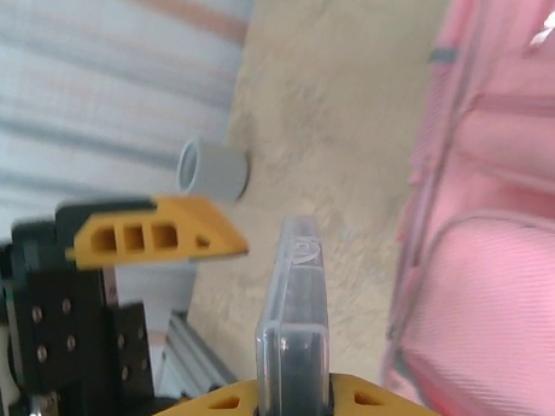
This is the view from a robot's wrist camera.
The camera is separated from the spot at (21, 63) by 62.2 cm.
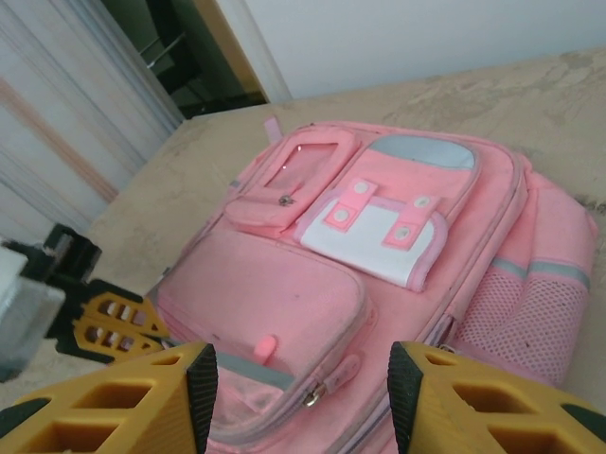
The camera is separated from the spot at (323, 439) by 19.8 cm.
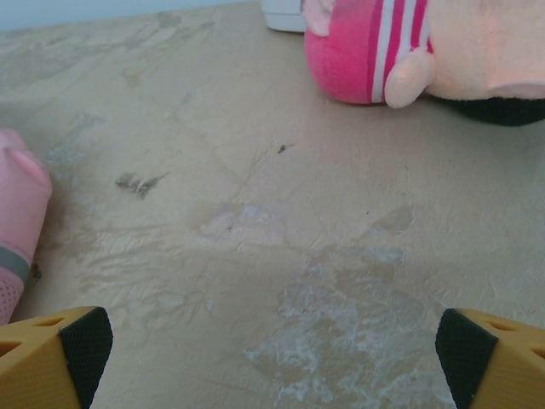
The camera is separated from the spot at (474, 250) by 16.7 cm.
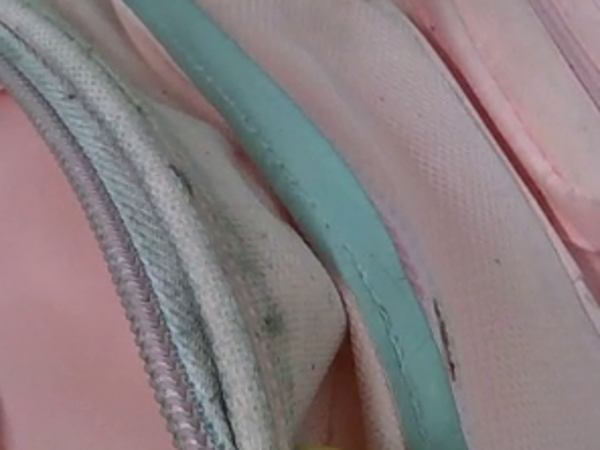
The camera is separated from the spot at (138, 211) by 8.0 cm.
